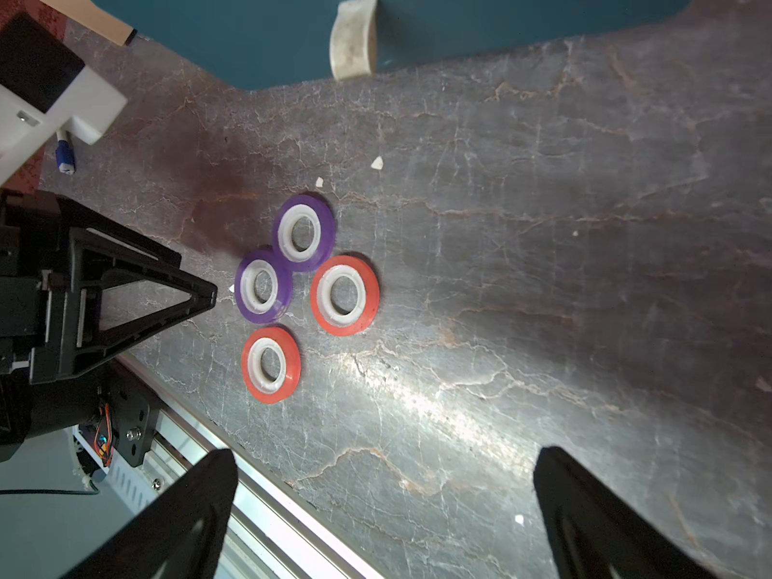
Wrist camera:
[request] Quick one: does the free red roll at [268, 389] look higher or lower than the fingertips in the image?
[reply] higher
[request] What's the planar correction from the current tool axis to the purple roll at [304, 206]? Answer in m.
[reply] left: 0.058; up: 0.028
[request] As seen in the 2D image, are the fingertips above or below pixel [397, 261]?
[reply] below
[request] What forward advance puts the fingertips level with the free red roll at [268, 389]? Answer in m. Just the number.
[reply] 0.128
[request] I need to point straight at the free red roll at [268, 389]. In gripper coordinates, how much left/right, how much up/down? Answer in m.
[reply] left: 0.088; down: 0.093
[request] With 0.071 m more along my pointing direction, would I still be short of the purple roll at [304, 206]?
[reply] yes
